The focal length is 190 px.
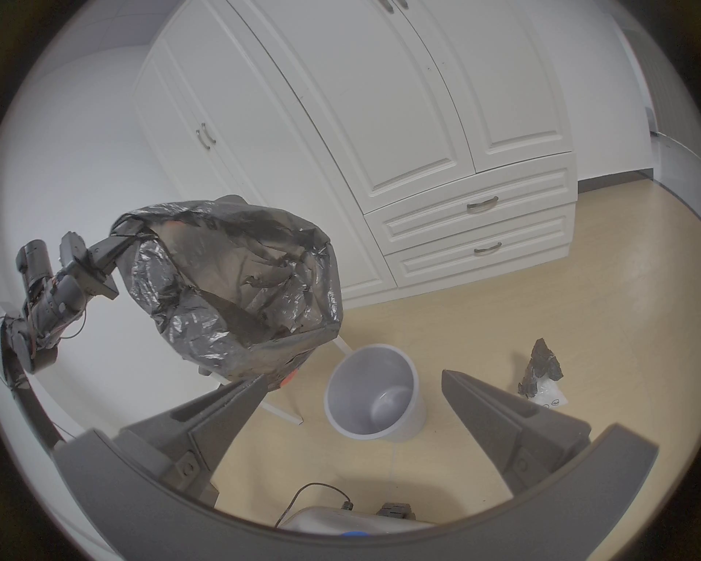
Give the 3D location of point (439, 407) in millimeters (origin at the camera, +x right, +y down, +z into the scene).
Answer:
(262, 369, 462)

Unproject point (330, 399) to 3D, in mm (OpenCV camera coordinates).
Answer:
(-48, 288, 415)

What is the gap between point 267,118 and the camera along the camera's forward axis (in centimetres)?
47.5

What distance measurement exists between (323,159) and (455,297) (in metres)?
0.727

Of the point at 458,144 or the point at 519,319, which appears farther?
the point at 519,319

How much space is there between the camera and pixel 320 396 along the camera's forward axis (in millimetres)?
686

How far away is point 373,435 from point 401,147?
0.718 metres

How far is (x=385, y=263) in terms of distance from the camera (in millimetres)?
769

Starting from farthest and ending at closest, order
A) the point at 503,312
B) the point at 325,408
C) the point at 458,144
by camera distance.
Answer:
the point at 503,312
the point at 458,144
the point at 325,408

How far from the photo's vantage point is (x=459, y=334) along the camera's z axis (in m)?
0.604

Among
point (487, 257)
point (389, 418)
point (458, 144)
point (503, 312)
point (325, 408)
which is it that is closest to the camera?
point (325, 408)

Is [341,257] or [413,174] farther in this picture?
[341,257]

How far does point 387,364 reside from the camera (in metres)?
0.490

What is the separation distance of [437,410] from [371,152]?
0.795 meters

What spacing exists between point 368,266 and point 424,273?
0.235 metres

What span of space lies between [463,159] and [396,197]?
0.244 meters

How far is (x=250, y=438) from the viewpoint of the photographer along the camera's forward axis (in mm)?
640

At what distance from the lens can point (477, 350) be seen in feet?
1.738

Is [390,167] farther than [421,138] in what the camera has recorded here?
Yes

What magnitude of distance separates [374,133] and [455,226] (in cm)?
40.1

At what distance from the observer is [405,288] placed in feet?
2.750

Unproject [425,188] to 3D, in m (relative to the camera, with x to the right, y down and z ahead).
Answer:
(0.240, -0.294, 0.544)

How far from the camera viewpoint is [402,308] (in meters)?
0.844
